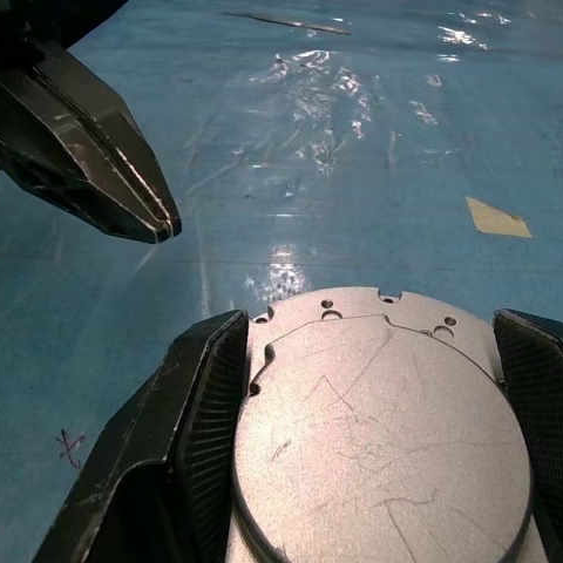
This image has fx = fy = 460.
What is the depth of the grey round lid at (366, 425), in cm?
8.3
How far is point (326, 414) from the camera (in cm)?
8.5
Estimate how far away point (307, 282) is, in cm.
18.1
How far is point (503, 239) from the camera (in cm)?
20.5
